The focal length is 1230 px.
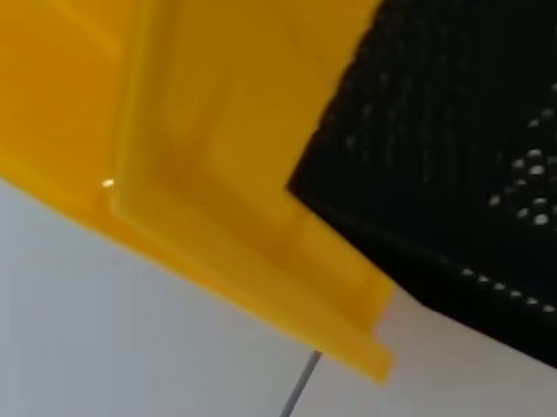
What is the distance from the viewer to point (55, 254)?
20.61 inches

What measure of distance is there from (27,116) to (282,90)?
0.144 m

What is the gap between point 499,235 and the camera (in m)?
0.163

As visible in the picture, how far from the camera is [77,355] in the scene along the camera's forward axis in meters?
0.502

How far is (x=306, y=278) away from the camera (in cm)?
33.3

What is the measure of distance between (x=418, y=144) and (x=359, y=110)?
1.1 centimetres

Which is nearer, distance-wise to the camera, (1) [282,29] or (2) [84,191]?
(1) [282,29]

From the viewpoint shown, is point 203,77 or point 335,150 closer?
point 335,150

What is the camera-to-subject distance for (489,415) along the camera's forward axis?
1.391 feet

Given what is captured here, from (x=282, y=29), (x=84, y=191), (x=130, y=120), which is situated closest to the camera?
(x=130, y=120)

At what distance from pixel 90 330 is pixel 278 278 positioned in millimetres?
206

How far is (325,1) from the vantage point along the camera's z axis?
29.7 centimetres

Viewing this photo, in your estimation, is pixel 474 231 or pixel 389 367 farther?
pixel 389 367

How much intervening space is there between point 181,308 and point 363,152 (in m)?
0.322

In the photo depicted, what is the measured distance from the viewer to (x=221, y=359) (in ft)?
1.552

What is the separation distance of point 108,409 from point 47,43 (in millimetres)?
159

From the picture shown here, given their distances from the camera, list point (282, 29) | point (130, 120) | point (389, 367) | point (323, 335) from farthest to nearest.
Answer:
point (389, 367)
point (323, 335)
point (282, 29)
point (130, 120)

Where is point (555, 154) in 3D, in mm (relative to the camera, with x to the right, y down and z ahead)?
(36, -7, 163)

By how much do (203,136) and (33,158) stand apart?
16.7 centimetres

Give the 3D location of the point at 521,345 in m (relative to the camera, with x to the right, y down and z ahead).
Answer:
(0.044, 0.025, 0.230)

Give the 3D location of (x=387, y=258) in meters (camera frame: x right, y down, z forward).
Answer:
(0.019, 0.008, 0.215)

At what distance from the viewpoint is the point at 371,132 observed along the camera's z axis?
17.5 cm

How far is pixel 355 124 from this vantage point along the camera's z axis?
17.6cm
